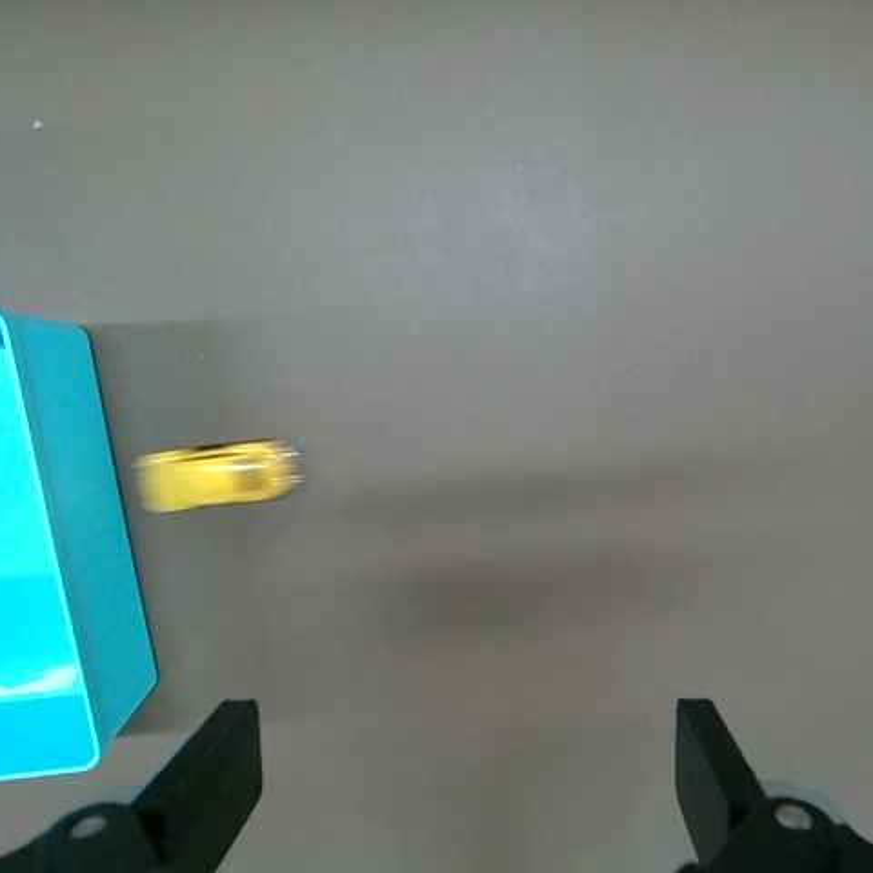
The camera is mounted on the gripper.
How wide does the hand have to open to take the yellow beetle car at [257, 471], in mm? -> Side to side, the width of the yellow beetle car at [257, 471] is about 44 millimetres.
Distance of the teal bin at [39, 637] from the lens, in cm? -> In camera coordinates, the teal bin at [39, 637] has a depth of 57.5 centimetres.
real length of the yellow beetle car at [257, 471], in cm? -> The actual length of the yellow beetle car at [257, 471] is close to 12.9 centimetres.
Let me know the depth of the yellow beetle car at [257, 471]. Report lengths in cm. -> The distance from the camera to the yellow beetle car at [257, 471] is 54.9 centimetres.
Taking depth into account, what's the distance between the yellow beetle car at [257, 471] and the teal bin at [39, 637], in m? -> The distance from the yellow beetle car at [257, 471] to the teal bin at [39, 637] is 0.236 metres.
